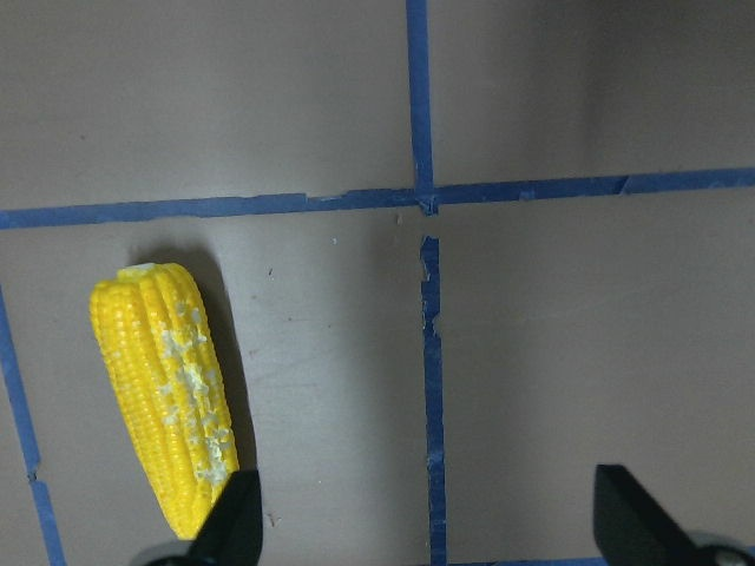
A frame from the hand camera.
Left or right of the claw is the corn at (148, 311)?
The answer is left.
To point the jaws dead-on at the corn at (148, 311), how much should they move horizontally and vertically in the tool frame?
It's 12.1 centimeters to the left and 3.5 centimeters up.
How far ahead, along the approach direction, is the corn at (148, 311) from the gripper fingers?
The corn at (148, 311): 9.9 centimeters.
